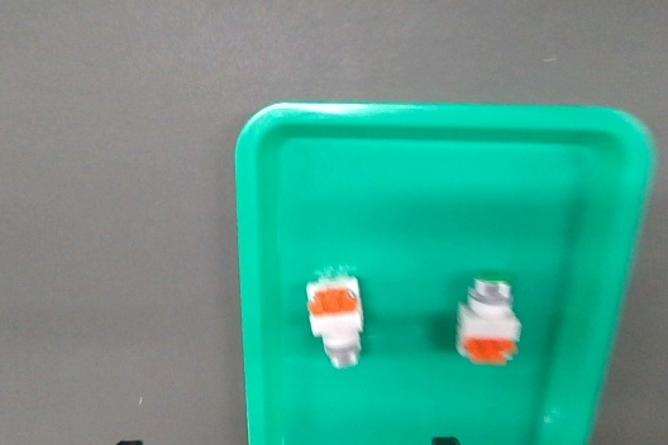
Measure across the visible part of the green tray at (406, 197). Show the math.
Actual size ~ 26.2 cm
Edge pixels: (242, 310), (618, 314)
Size in the image = sqrt((618 - 242)**2 + (314 - 310)**2) = 376 px
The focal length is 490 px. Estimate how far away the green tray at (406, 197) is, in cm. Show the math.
Depth = focal length * actual size / size in the image = 490 * 26.2 / 376 = 34.1 cm
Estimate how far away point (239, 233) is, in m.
0.34
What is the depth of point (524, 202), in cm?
34.2
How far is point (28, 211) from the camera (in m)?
0.39
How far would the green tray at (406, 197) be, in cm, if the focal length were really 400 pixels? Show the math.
Depth = focal length * actual size / size in the image = 400 * 26.2 / 376 = 27.9 cm
